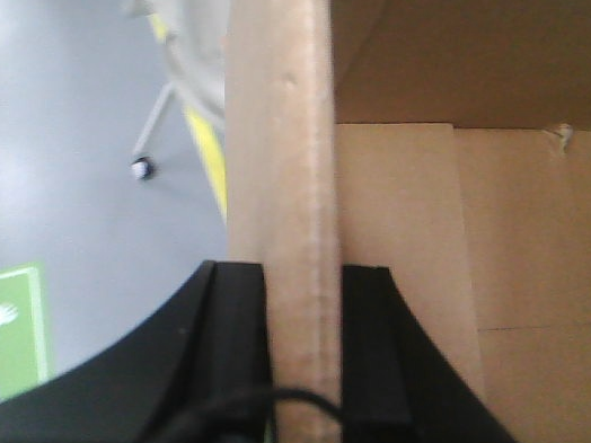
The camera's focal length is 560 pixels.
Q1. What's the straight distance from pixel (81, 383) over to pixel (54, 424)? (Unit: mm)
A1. About 9 millimeters.

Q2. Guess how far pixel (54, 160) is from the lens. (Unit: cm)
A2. Somewhere near 138.5 centimeters.

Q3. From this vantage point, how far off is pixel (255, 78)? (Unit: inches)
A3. The depth is 5.2 inches.

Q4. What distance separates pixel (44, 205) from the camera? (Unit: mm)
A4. 1300 millimeters from the camera.

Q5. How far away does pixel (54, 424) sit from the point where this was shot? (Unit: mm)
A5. 65 millimeters from the camera.

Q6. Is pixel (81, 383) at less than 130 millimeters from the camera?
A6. Yes

